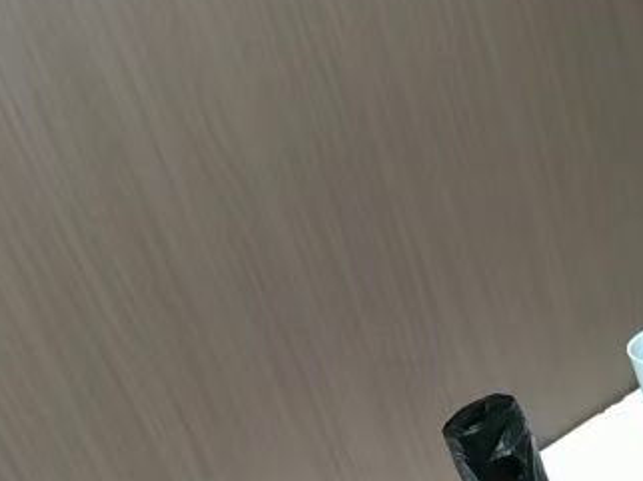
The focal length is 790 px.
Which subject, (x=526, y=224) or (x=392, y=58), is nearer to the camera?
(x=392, y=58)

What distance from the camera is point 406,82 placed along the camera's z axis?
0.582 meters

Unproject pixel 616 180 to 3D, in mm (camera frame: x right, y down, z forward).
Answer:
(253, -51, 663)

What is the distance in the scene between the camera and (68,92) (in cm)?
49.8

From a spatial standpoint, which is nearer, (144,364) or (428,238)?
(144,364)

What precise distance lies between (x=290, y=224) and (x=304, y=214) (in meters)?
0.012

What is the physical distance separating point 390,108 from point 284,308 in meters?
0.164

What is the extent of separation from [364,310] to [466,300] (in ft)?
0.291

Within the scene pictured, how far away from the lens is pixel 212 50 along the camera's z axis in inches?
20.79

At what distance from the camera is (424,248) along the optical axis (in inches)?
23.57

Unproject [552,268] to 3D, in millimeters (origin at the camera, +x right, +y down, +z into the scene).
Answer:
(193, 23, 645)

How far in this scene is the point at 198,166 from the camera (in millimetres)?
531

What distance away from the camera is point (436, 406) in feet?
2.015

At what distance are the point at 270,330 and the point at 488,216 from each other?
0.196 m

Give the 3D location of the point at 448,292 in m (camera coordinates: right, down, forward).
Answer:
(0.099, 0.041, 0.610)

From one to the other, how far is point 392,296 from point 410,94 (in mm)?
150

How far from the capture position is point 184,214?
0.529 meters

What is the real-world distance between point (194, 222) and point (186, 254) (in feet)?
0.072

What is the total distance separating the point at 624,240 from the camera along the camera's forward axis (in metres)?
0.671

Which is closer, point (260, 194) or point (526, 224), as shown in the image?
point (260, 194)

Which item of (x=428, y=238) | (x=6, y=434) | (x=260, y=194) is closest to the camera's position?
(x=6, y=434)

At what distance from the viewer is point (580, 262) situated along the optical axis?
65.5 cm

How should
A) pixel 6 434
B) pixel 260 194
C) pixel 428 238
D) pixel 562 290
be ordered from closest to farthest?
pixel 6 434 < pixel 260 194 < pixel 428 238 < pixel 562 290
